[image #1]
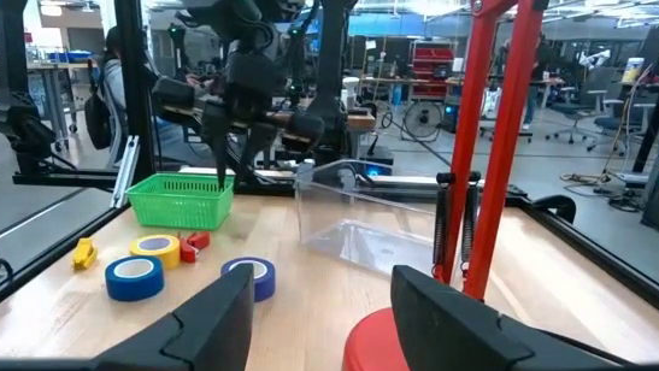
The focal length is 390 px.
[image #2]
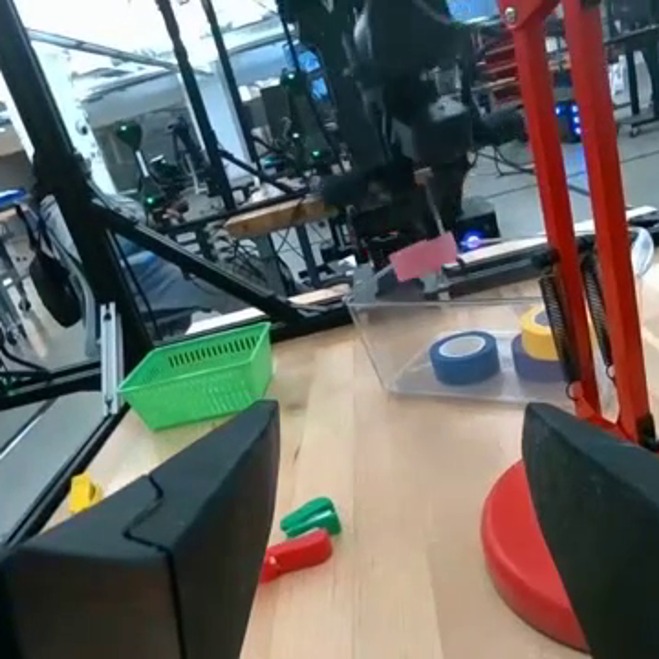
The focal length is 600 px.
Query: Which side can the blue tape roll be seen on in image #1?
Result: left
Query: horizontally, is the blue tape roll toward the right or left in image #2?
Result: right
